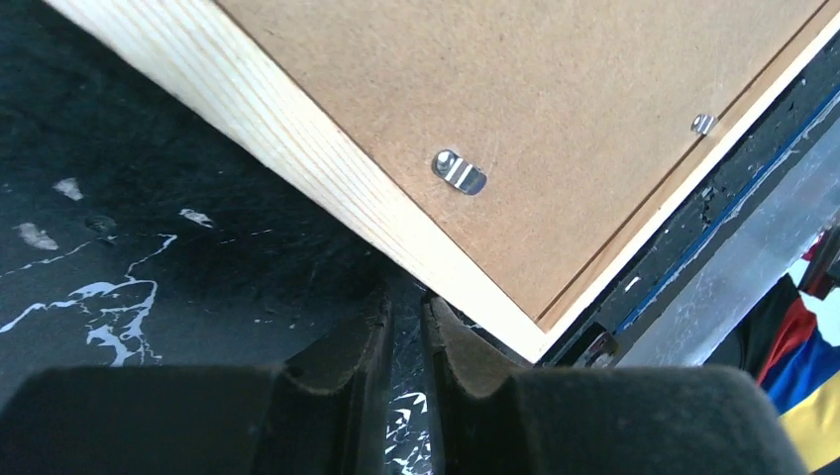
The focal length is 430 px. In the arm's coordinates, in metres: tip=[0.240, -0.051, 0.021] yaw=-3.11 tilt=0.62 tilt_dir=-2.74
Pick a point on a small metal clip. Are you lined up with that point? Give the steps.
Small metal clip: pixel (453, 168)
Going straight down, the gripper lands at: (398, 285)
Gap right in the picture ≈ 0.013 m
Gap up in the picture ≈ 0.047 m
Picture right, in the arm's axes = (cos(yaw), sin(yaw)) = (cos(-3.11), sin(-3.11)) = (-1.000, -0.032)
Picture up, in the arm's axes = (-sin(yaw), cos(yaw)) = (0.032, -1.000)
Move = gap right × picture right + gap up × picture up = 0.013 × (-1.000, -0.032) + 0.047 × (0.032, -1.000) = (-0.011, -0.047) m
Target = tip + move = (0.240, -0.051) + (-0.011, -0.047) = (0.229, -0.098) m
Distance to move = √((-0.011)² + (-0.047)²) = 0.048 m
Lined up (within 0.02 m)? 0.048 ≥ 0.02, so no
